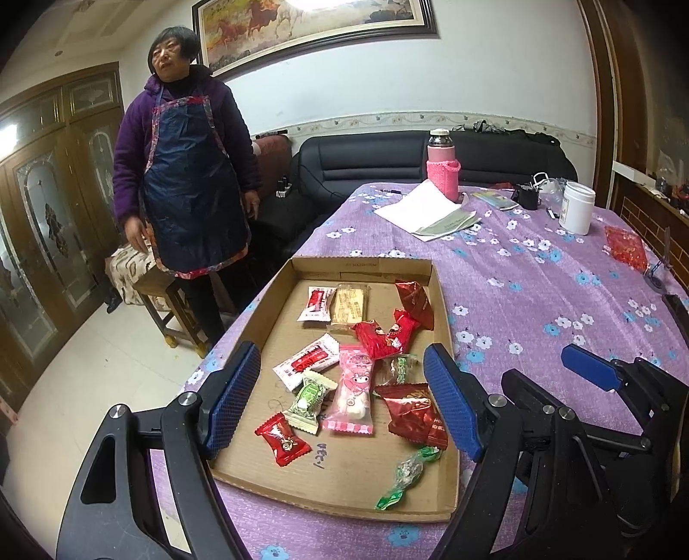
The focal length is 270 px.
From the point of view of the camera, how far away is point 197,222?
0.81m

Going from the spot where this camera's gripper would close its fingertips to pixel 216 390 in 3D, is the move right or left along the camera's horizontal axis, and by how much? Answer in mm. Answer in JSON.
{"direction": "left", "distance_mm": 43}

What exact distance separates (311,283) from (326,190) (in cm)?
137.5

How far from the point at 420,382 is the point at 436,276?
0.467 feet

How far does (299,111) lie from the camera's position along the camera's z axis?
5.449 feet

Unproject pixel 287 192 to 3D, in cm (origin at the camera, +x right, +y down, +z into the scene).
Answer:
(-34.9, -57.5, 161.8)

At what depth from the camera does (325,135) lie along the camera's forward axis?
167.4cm

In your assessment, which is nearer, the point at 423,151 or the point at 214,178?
the point at 214,178

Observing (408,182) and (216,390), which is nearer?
(216,390)

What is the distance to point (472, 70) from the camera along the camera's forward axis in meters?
1.15

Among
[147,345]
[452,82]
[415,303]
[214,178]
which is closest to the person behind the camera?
[415,303]

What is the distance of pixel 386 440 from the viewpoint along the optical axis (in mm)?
194

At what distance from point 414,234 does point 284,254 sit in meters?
0.95

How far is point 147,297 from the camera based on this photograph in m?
1.20

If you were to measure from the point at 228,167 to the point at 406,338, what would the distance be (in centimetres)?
88.4

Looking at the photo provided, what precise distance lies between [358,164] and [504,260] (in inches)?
54.16

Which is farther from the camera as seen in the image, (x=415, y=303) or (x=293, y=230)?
(x=293, y=230)

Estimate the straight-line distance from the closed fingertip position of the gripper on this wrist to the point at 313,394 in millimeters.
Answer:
112

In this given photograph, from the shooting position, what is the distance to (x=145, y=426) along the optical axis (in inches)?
2.45

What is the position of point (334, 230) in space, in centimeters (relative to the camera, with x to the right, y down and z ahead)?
(-1.4, -10.2, 52.3)

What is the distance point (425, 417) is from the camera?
7.18 inches

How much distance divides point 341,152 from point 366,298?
58.14 inches

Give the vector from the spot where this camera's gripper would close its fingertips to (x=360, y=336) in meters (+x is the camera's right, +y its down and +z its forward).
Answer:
(0.020, 0.021, 0.134)

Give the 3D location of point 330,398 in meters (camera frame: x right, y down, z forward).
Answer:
(-0.010, 0.109, 0.231)

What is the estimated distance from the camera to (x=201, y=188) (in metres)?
0.77

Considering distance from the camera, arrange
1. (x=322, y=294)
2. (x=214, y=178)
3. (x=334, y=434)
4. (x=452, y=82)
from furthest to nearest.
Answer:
(x=452, y=82) → (x=214, y=178) → (x=322, y=294) → (x=334, y=434)

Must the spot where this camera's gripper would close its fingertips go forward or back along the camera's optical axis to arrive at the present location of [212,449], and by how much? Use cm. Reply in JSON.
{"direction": "back", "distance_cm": 6.9}
